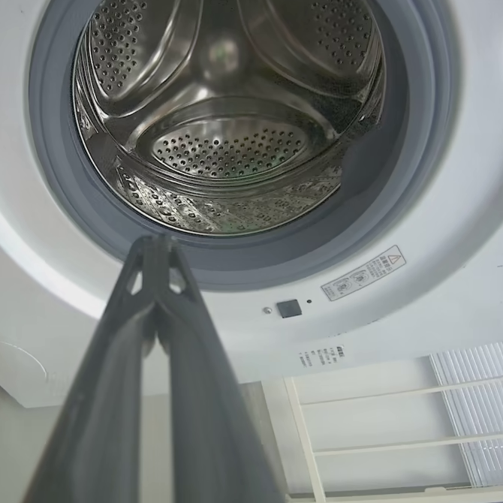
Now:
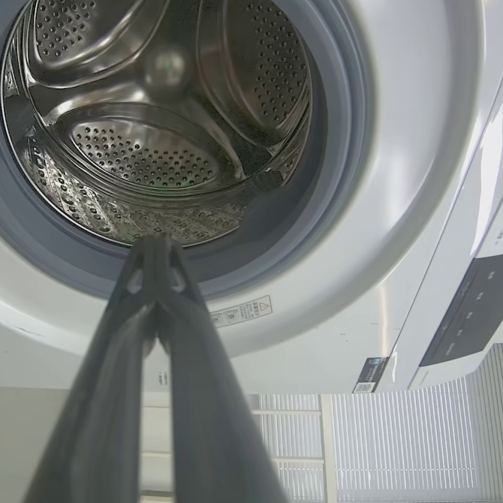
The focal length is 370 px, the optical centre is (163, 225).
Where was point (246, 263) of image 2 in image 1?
[358, 216]
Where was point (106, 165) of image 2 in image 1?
[193, 170]
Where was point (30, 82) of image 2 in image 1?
[104, 118]
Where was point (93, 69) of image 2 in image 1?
[154, 85]
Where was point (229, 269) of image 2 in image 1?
[341, 229]
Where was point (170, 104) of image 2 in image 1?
[236, 90]
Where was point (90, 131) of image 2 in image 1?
[168, 143]
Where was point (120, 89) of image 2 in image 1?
[184, 94]
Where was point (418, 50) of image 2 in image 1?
out of view
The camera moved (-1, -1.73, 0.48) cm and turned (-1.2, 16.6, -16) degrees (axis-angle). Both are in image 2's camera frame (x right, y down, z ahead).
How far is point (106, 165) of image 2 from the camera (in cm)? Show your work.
Match in image 1: (193, 170)
Lens distortion: small
With the camera's turn undone = (193, 170) rotated by (1.2, -16.6, 16) degrees = (102, 157)
Shift in y = 157 - 165 = -8 px, too small to triangulate
Depth ~ 73.4 cm
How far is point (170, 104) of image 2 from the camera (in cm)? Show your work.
Match in image 1: (236, 90)
Lens distortion: small
With the camera's turn undone = (236, 90) rotated by (1.2, -16.6, 16) degrees = (164, 95)
Shift in y = 95 - 104 = -9 px, too small to triangulate
Depth ~ 65.9 cm
